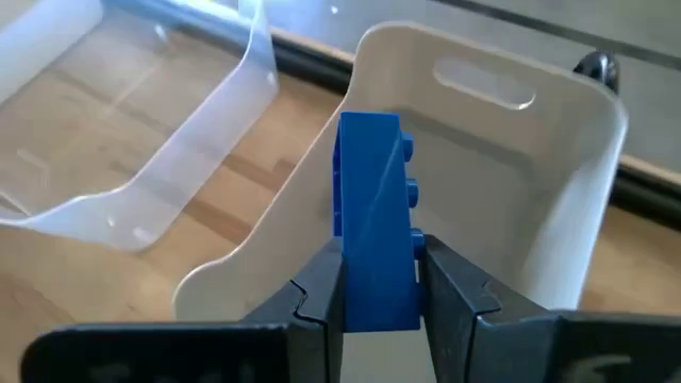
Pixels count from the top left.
[INFO] farther from lens, the spot at pixel (63, 169) or the blue block at pixel (375, 222): spot at pixel (63, 169)
[INFO] the spot at pixel (400, 190) distance from viewpoint (centimeters): 10.0
[INFO] camera depth of the spot at pixel (222, 134) (centimeters): 24.6
[INFO] depth excess of the spot at pixel (610, 37) over the spot at pixel (310, 64) (centimeters): 100.0
[INFO] the spot at pixel (127, 193) distance to camera (centimeters): 19.2
